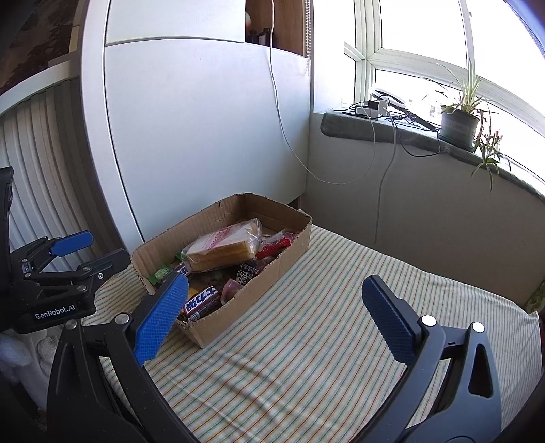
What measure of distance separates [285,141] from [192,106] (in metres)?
0.340

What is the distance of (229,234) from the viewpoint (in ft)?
0.945

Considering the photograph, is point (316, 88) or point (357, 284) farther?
point (316, 88)

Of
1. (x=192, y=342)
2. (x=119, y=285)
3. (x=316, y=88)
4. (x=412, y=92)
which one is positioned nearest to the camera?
(x=192, y=342)

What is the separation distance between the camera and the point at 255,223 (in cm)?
32.2

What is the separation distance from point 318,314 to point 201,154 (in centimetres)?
36.7

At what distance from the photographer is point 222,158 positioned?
45.9 centimetres

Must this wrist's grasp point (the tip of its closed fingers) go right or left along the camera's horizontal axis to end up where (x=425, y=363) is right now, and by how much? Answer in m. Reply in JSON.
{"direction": "right", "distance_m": 0.047}

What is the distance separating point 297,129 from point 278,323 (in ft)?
1.933

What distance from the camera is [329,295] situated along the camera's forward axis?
0.934 feet

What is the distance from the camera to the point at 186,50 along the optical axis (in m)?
0.272

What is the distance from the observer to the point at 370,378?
6.75 inches

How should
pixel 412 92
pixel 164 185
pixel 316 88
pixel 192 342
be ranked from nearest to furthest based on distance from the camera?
pixel 192 342 → pixel 164 185 → pixel 316 88 → pixel 412 92

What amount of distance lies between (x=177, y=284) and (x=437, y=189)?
0.686 m

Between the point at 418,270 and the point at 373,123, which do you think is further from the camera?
the point at 373,123

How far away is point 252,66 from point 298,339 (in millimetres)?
549

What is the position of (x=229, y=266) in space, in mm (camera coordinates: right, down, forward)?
(-68, 78, 310)

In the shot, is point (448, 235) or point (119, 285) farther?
point (448, 235)

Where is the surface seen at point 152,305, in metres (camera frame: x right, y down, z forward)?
(-0.051, 0.038, 0.072)

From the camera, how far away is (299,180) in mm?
773

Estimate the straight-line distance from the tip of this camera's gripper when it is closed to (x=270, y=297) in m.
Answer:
0.176

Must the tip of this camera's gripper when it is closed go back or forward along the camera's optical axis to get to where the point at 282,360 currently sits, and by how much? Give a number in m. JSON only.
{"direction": "forward", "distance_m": 0.074}

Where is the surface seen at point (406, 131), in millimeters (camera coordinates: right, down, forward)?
(393, -250, 496)

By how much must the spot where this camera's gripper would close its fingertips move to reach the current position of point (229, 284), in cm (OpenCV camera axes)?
(-5.9, 5.4, 13.3)

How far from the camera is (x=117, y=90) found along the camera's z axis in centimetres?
21.4

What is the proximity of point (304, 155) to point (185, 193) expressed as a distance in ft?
1.550

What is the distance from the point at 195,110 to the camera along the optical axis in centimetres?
35.2
